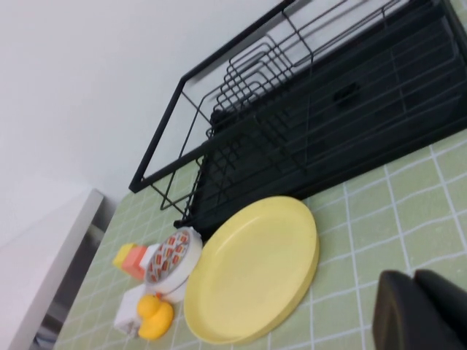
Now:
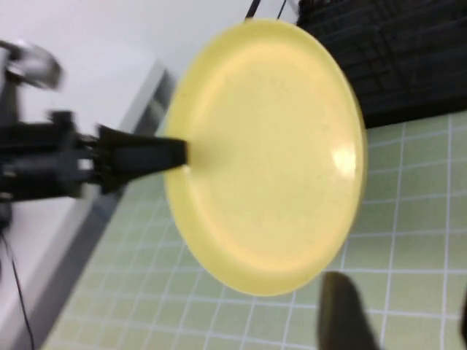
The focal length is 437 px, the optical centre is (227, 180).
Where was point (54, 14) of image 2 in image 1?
out of view
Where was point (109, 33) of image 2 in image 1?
[47, 176]
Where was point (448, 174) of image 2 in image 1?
[350, 235]
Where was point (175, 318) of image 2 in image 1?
out of view
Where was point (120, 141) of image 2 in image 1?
moved
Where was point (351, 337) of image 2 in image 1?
on the gripper
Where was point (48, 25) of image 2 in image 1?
out of view
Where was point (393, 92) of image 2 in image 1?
[292, 173]
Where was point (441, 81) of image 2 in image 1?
[329, 154]
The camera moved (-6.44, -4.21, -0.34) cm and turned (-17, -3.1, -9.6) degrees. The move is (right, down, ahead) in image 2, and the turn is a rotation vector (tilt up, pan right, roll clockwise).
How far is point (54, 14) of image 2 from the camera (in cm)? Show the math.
Same point in image 1: out of view, so can't triangulate
Depth by eye ≈ 95.4 cm
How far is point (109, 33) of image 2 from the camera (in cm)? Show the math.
Same point in image 1: (47, 176)
Lens distortion: small
Corrected for the turn = (47, 176) rotated by (17, 3.1, 9.6) degrees = (79, 14)
Disparity in x = 79 - 109 = -30 px
Pixels from centre = 79 - 227 = -148 px
Depth = (focal length × move right - pixels from centre × move ahead) / disparity = (437 × (-6.44) - (-148) × (-0.34)) / (-30) = (-2814.28 - 50.32) / (-30) = -2864.6 / (-30) = 95.5 cm
